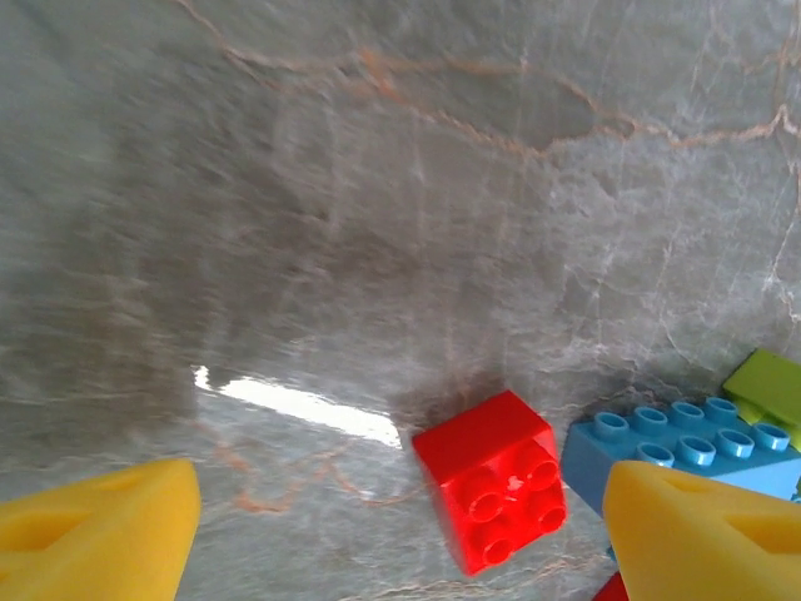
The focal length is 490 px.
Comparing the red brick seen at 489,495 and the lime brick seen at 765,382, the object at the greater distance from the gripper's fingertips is the lime brick.
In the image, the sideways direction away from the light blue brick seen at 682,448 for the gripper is left.
